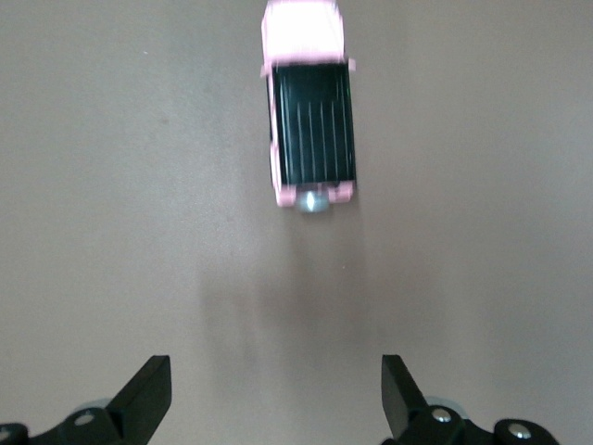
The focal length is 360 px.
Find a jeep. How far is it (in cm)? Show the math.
Location: (310, 139)
Endpoints: (269, 106), (350, 105)
Apparent size = √((350 − 269)² + (106 − 105)²) = 81 px
True size ≈ 4.9 cm
Depth = focal length × true size ÷ apparent size = 360 × 4.9 ÷ 81 = 21.8 cm
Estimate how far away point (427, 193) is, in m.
0.248
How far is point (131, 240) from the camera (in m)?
0.238
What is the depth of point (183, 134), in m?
0.237
